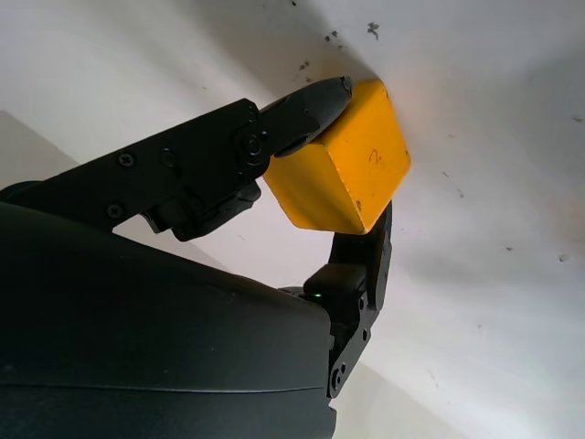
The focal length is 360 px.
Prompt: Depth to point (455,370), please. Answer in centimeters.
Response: The depth is 41.5 centimeters.

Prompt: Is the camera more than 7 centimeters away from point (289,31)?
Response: yes

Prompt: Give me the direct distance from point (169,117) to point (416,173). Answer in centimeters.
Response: Roughly 19.1 centimeters.

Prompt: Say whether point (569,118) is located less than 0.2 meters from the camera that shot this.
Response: yes

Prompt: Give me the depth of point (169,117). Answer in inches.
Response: Roughly 10.8 inches from the viewpoint.

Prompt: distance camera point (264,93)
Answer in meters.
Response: Depth: 0.195 meters.

